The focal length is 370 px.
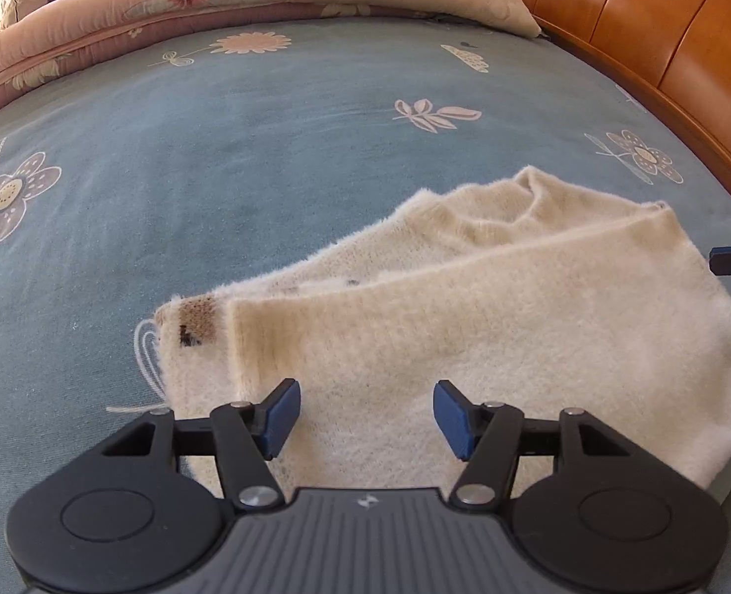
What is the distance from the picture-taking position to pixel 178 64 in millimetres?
440

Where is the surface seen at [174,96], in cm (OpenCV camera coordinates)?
(-24.3, -25.5, 37.4)

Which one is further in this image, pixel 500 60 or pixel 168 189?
pixel 500 60

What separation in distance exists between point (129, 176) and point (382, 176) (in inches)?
9.37

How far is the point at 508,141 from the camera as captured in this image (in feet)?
1.24

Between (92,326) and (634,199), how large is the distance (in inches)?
22.32

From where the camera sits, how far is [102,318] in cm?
20.3

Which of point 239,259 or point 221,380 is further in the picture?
point 239,259

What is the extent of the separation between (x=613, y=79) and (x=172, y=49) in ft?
3.29

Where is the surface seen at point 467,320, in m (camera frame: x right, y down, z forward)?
(0.057, 0.013, 0.200)

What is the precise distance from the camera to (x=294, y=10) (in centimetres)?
54.1

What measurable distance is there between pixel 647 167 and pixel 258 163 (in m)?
0.56

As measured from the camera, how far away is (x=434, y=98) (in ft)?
1.36

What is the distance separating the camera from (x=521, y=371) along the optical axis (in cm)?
18.8

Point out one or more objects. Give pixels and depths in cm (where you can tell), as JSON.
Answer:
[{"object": "wooden headboard", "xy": [669, 39]}, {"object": "blue flowered bedsheet", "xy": [221, 163], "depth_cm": 30.0}, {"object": "fuzzy cream sweater", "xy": [470, 323], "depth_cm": 20.0}]

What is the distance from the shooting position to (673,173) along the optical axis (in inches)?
17.48

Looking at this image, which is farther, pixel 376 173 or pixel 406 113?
pixel 406 113

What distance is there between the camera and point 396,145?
0.34 m
